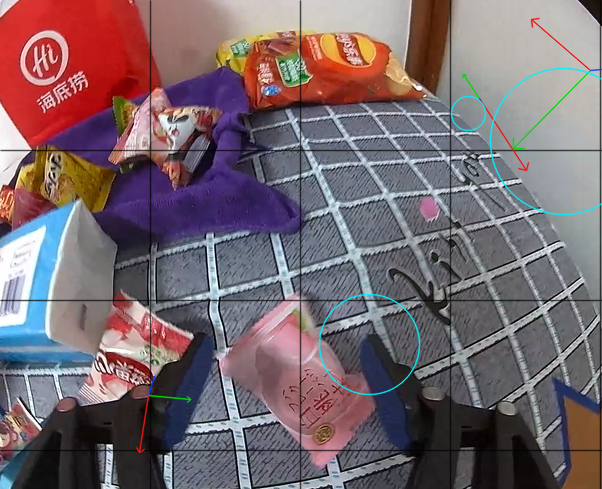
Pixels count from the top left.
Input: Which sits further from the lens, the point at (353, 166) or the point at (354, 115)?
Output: the point at (354, 115)
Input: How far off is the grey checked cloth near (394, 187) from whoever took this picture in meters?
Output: 0.194 m
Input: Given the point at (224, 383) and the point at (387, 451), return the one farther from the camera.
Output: the point at (224, 383)
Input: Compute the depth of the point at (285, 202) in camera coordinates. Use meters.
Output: 0.179 m
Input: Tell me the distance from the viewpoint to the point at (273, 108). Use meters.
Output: 0.255 m
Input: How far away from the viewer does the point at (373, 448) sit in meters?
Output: 0.101 m
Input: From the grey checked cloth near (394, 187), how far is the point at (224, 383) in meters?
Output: 0.172 m
